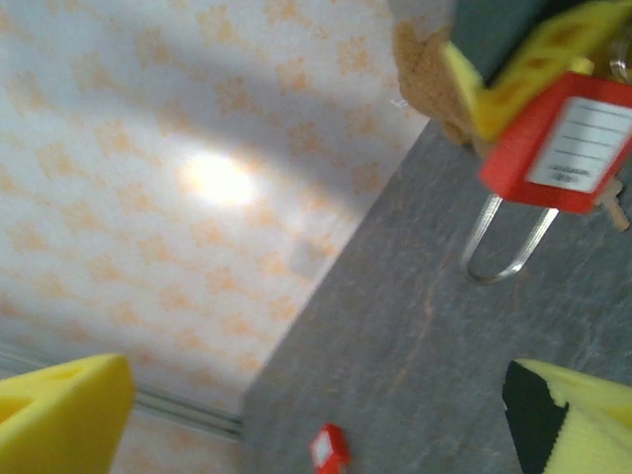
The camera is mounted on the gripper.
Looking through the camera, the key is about 29.0 centimeters away.
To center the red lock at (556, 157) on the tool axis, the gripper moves 8.2 centimeters to the right and 3.9 centimeters up.
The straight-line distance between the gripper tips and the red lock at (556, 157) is 11.0 centimeters.
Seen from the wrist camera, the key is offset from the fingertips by 22.0 centimeters to the right.
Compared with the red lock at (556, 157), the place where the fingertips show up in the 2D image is lower.
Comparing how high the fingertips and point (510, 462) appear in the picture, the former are higher.
